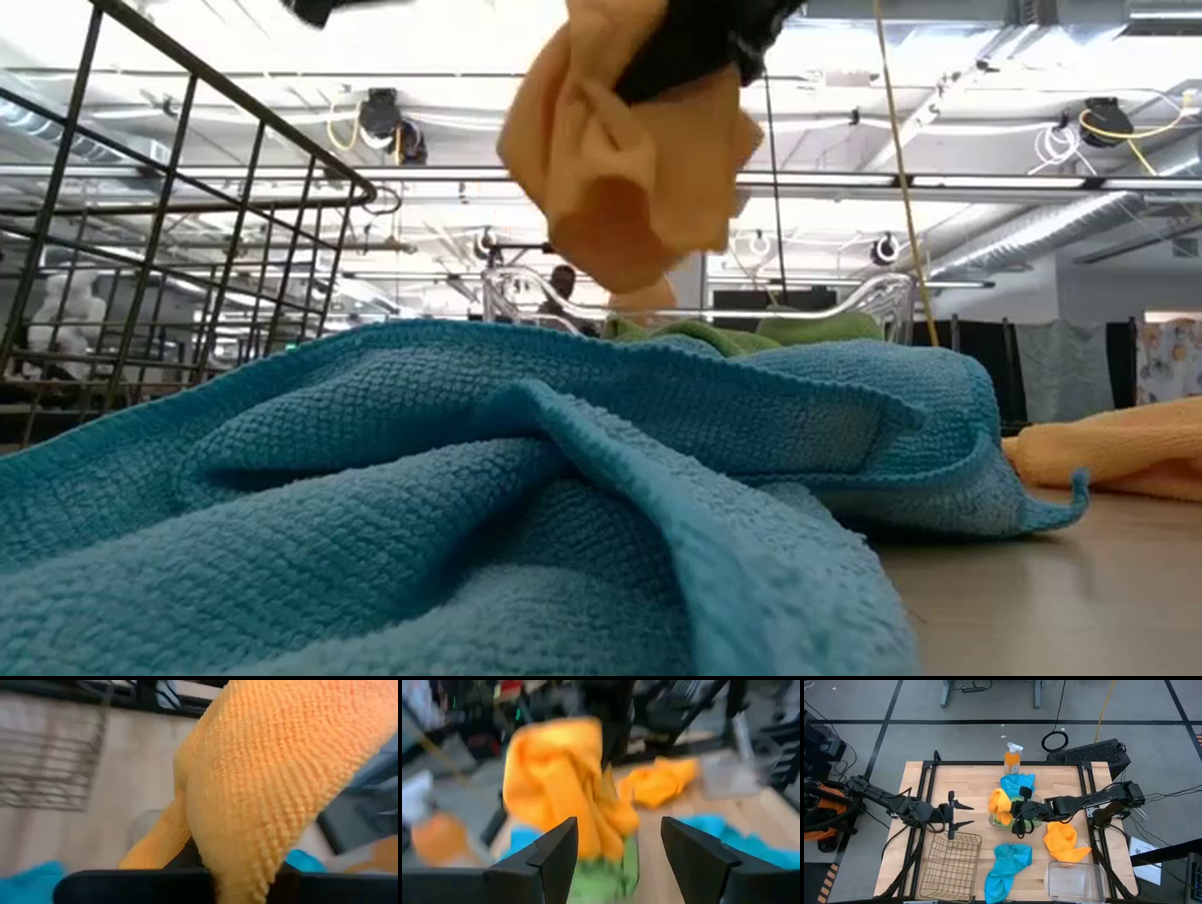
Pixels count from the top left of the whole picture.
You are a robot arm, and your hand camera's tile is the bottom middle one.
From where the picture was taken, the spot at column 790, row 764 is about sixty-six centimetres away.
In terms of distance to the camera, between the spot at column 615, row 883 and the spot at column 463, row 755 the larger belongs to the spot at column 463, row 755.
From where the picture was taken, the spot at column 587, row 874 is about thirty-five centimetres away.
